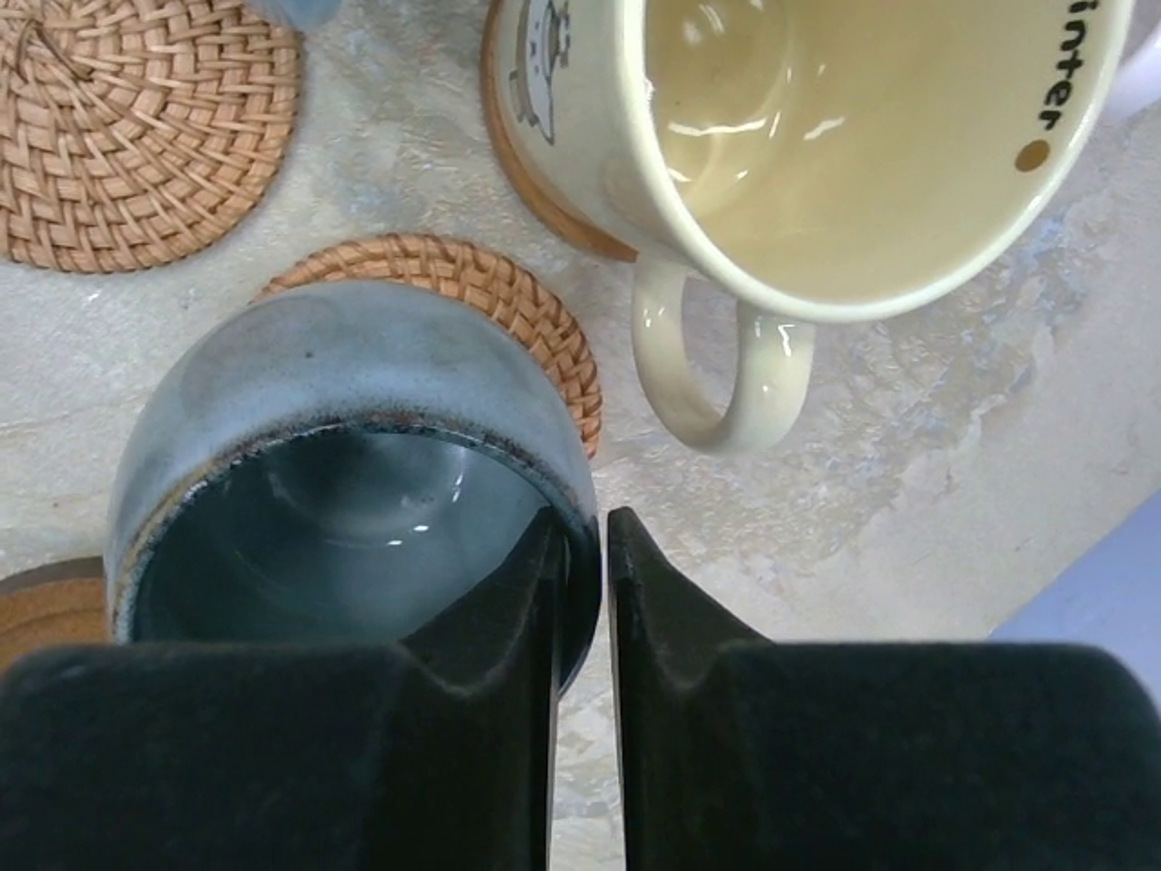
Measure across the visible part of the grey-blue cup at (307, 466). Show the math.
True size: about 8.2 cm
Edge pixels: (125, 449), (593, 495)
Size in the image = sqrt((593 - 125)^2 + (495 - 449)^2) = 470 px
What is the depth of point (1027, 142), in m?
0.115
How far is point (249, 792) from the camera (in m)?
0.031
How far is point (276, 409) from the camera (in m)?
0.109
